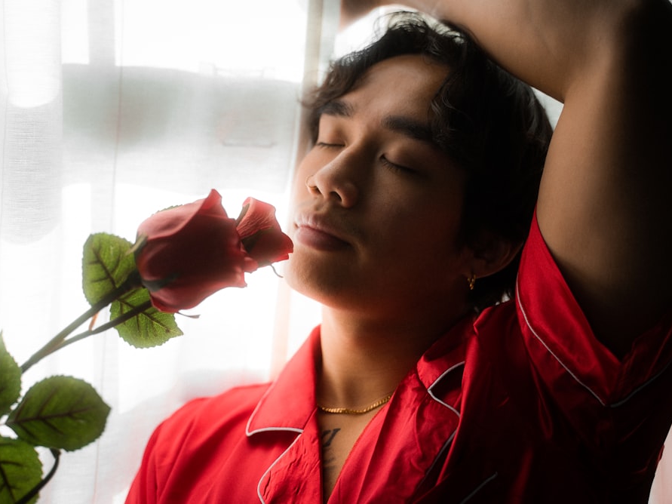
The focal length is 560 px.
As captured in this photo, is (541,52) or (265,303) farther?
(265,303)

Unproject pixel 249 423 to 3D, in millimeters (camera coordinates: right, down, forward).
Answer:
(-139, 275, 890)

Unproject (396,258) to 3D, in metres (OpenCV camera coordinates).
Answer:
(0.09, 0.01, 0.79)

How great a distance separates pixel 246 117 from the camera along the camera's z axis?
3.12ft

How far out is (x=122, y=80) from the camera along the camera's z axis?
2.74 feet

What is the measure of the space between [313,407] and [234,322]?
0.24 meters

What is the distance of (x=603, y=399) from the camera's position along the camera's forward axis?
0.65m

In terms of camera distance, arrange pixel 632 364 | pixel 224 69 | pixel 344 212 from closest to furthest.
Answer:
pixel 632 364 < pixel 344 212 < pixel 224 69

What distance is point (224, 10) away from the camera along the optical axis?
895mm

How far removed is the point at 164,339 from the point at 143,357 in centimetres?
53

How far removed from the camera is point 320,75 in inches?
39.7

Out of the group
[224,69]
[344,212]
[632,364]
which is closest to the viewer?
[632,364]

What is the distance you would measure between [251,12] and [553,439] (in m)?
0.78

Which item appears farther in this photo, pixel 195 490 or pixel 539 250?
pixel 195 490

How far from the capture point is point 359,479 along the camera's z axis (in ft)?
2.37

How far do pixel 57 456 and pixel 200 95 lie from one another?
0.65 meters

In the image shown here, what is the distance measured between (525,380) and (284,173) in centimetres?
54

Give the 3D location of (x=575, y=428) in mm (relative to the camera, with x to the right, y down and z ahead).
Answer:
(292, 216, 680)

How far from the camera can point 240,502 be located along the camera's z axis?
31.2 inches

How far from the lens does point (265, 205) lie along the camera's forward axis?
434 mm

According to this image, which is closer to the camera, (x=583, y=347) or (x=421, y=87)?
(x=583, y=347)

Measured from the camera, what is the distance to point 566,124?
2.13ft

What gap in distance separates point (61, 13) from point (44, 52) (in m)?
0.07
